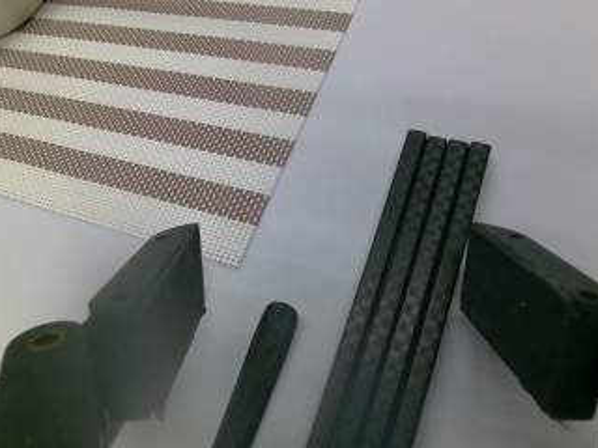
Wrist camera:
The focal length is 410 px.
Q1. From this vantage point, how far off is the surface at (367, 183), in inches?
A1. 5.1in

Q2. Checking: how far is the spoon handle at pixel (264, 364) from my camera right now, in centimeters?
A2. 10.5cm

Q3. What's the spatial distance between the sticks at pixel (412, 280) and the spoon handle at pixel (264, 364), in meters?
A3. 0.044m

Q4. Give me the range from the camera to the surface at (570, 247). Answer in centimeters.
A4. 11.0cm

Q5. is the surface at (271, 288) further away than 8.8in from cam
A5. no

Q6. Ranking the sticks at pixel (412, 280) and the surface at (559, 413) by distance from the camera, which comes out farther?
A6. the sticks at pixel (412, 280)

